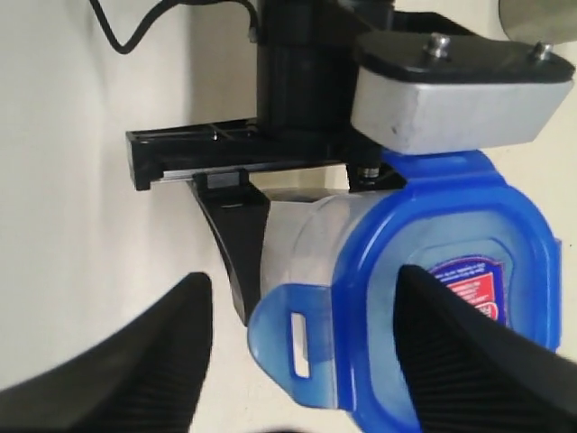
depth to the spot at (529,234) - 14.4 centimeters
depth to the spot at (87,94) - 23.3 centimeters
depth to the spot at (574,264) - 38.3 centimeters
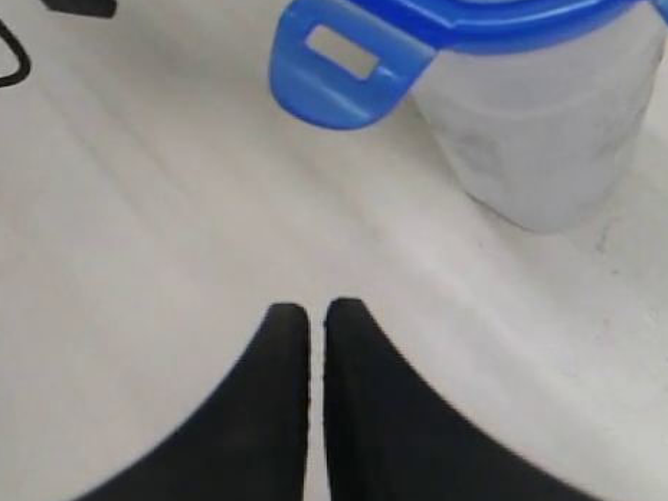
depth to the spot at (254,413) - 8.1 centimeters
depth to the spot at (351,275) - 31.4 centimeters
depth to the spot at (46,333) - 35.3 centimeters
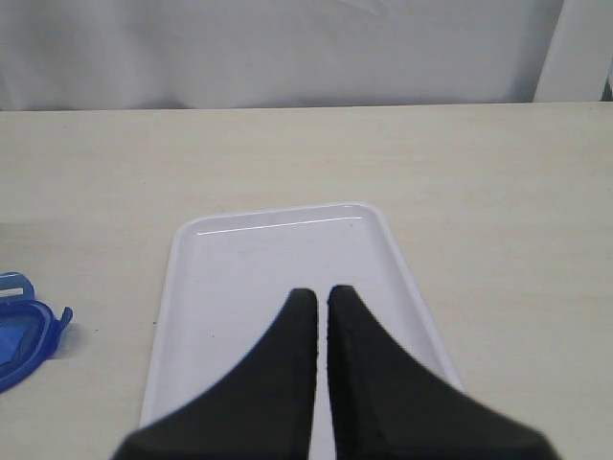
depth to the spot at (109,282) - 38.7 centimeters
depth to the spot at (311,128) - 60.7 centimeters
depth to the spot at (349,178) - 50.8 centimeters
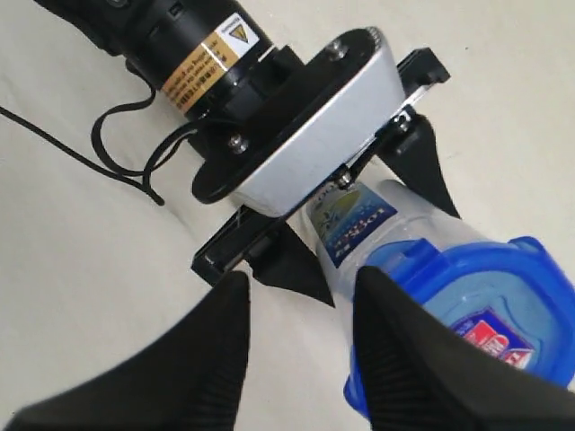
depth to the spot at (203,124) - 18.4 centimeters
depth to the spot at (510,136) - 34.5 centimeters
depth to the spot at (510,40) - 35.0 centimeters
